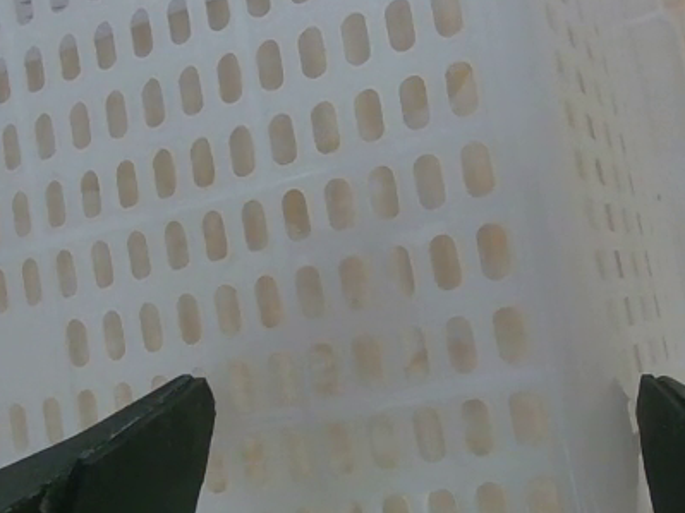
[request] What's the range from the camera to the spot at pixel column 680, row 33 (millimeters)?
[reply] 220 millimeters
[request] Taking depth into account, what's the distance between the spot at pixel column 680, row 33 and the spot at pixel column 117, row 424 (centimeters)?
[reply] 19.6 centimeters
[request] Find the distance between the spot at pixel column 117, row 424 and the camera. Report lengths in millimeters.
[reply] 116 millimeters
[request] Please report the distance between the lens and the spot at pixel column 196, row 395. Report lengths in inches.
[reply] 5.6 inches
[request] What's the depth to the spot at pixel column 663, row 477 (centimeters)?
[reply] 12.4 centimeters
